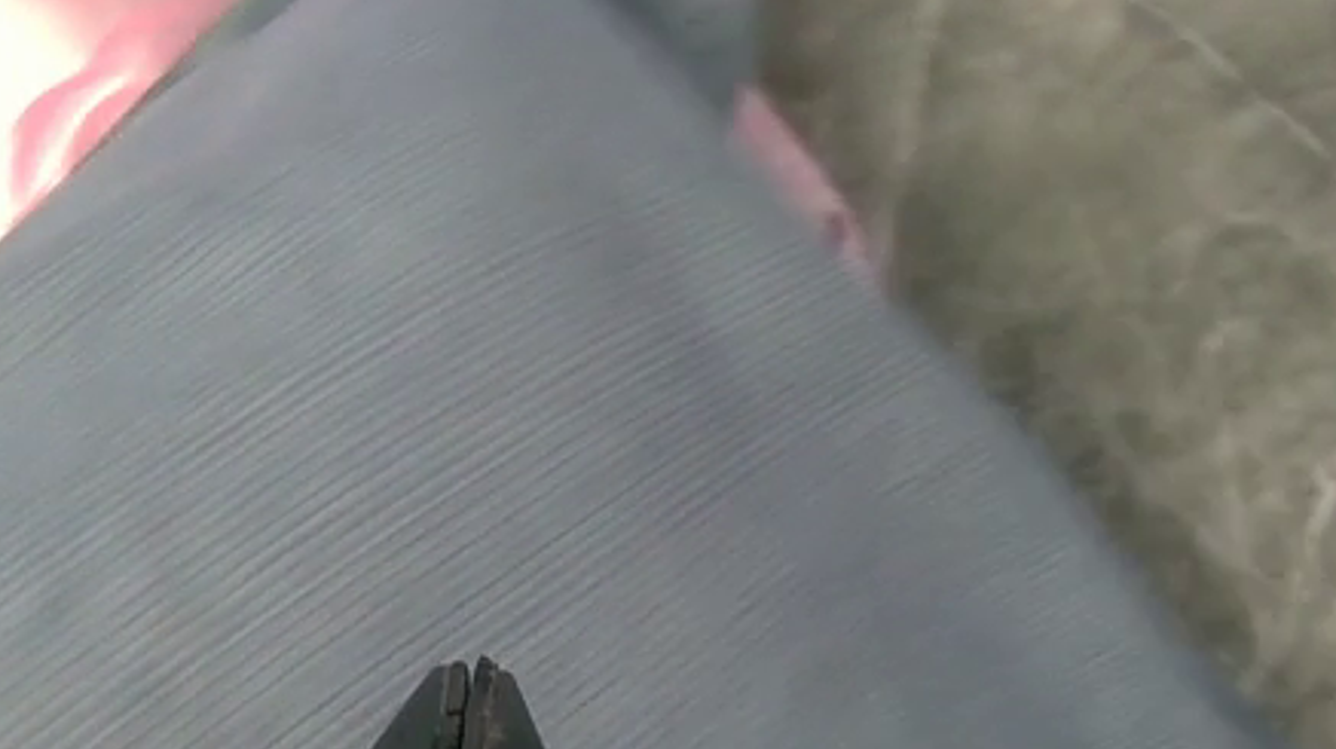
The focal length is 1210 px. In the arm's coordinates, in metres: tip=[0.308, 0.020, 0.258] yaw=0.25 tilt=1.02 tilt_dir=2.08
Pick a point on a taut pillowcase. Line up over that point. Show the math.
Taut pillowcase: pixel (429, 371)
Where the gripper would land: (810, 672)
Gap right in the picture ≈ -0.045 m
Gap up in the picture ≈ 0.062 m
Picture right, in the arm's axes = (cos(yaw), sin(yaw)) = (cos(0.25), sin(0.25)) = (0.969, 0.247)
Picture up, in the arm's axes = (-sin(yaw), cos(yaw)) = (-0.247, 0.969)
Move = gap right * picture right + gap up * picture up = -0.045 * (0.969, 0.247) + 0.062 * (-0.247, 0.969) = (-0.059, 0.049) m
New position = tip + move = (0.308, 0.020) + (-0.059, 0.049) = (0.249, 0.069) m
Length of the move = sqrt((-0.059)^2 + 0.049^2) = 0.077 m
Lined up to begin with (within 0.02 m)? 0.077 >= 0.02, so no
